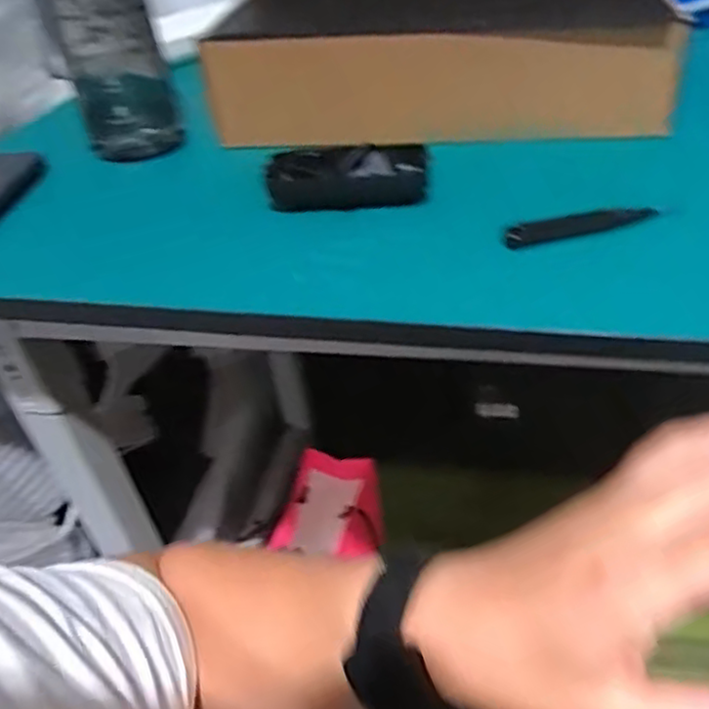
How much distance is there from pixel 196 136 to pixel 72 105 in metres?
0.219

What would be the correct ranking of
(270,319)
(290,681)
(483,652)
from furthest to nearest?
(270,319), (290,681), (483,652)

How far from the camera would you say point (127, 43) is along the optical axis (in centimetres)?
61.3

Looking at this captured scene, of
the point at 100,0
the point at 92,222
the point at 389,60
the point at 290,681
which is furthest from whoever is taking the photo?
the point at 92,222

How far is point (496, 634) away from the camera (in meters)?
0.221

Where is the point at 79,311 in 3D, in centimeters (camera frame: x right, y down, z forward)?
(-15.7, -2.6, 41.4)

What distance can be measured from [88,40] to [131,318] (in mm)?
344

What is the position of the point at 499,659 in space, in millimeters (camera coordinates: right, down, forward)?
(47, 99, 220)

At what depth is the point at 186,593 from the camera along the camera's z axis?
310 mm

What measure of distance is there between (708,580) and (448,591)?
3.50 inches

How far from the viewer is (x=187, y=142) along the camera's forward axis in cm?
60.5

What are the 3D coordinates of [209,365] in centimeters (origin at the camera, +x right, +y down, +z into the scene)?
(-23.0, 1.7, 113.5)

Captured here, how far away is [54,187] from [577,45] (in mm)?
453

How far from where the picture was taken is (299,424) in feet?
4.009

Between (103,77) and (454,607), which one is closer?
(454,607)

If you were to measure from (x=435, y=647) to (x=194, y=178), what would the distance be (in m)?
0.481

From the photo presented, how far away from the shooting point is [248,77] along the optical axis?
54.5cm

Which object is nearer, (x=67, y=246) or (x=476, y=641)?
(x=476, y=641)

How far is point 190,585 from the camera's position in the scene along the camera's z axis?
12.34 inches

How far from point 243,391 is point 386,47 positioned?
29.94 inches

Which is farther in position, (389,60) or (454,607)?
(389,60)

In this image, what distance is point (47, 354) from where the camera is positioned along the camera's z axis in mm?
607

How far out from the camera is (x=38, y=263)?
660mm
